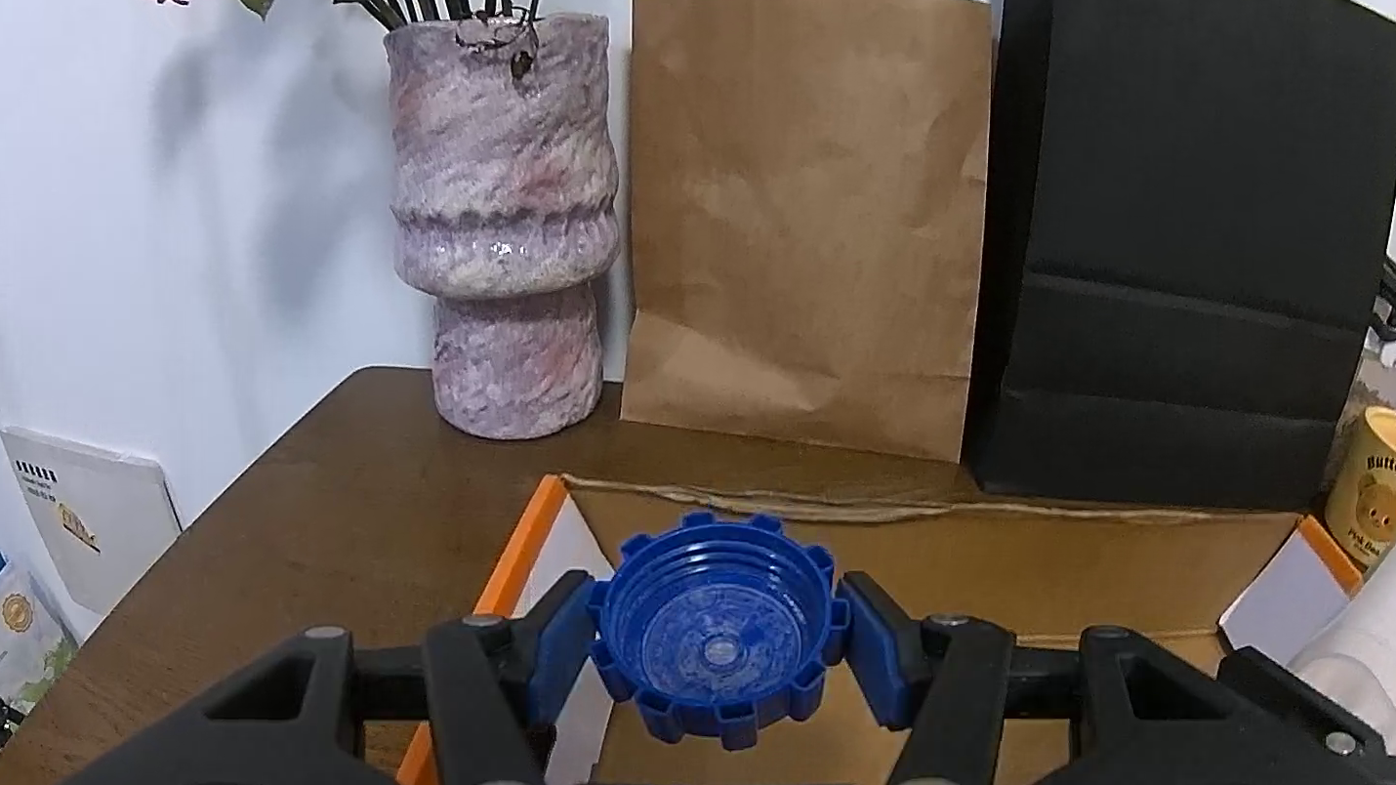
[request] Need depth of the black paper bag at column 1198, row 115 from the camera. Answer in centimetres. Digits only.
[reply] 29.0
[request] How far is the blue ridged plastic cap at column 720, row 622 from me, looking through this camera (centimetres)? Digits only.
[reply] 14.3
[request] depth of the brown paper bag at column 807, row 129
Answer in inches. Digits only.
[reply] 14.5
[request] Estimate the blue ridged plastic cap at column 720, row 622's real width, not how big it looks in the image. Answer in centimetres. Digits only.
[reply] 4.7
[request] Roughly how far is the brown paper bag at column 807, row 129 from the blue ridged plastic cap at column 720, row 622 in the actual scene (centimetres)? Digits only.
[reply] 30.0
